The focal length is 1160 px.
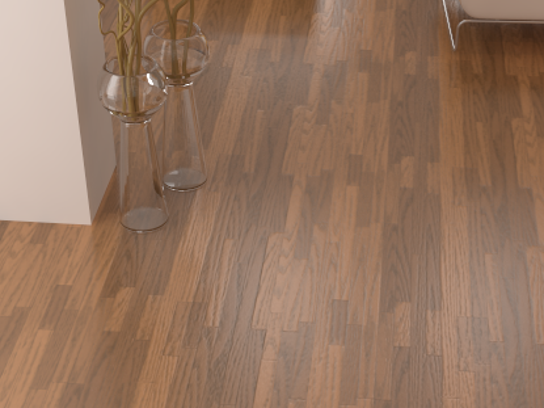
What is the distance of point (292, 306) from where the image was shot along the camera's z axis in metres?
3.35

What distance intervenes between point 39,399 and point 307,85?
1818 millimetres

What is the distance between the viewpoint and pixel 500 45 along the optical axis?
471 centimetres

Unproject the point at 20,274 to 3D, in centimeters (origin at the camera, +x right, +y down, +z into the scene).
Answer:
(-73, 21, 349)

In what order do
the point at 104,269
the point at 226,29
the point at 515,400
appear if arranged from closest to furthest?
the point at 515,400, the point at 104,269, the point at 226,29

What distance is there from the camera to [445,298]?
132 inches

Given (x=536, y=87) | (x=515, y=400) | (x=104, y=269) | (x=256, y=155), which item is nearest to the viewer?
(x=515, y=400)

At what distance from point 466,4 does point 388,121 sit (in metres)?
0.65

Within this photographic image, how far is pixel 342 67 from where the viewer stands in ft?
14.9

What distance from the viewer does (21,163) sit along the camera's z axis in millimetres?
3588

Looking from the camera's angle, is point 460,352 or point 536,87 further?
point 536,87

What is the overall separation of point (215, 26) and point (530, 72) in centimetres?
130

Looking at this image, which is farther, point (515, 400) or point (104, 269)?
point (104, 269)

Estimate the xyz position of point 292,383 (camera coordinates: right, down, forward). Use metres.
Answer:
(0.06, 0.47, 3.08)

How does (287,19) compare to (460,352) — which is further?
(287,19)

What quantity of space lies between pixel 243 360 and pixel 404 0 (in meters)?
2.40

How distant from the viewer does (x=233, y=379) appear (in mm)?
3099

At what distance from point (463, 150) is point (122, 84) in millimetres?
1296

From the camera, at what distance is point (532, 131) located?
4140 millimetres

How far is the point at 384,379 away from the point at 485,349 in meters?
0.31

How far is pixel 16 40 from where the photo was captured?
11.0 ft

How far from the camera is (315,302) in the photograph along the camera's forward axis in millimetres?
3359

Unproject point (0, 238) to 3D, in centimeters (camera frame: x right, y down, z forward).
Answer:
(-81, 10, 364)
